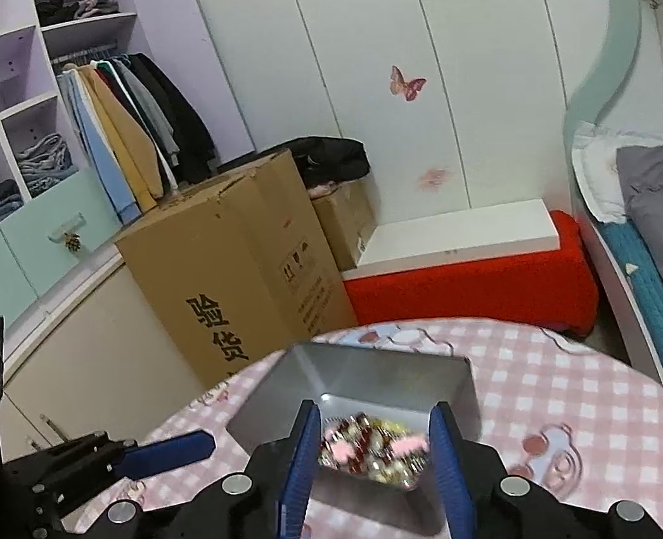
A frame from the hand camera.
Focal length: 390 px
So is the cardboard box near (241, 276) further from the camera than 1.5 meters, would you say? Reply YES or NO.
Answer: NO.
Does the surface at (597, 155) or the surface at (373, 442) sit farther from the camera?
Answer: surface at (597, 155)
Depth-wise, which is further back, the grey metal tin near (279, 397) or the surface at (419, 525)?
Answer: grey metal tin near (279, 397)
Give the 3D distance separating the grey metal tin near (279, 397) and the cardboard box near (241, 276). [metres]
Answer: 0.610
Tell me the distance between the camera and the surface at (256, 314). [metres]
Answer: 0.916
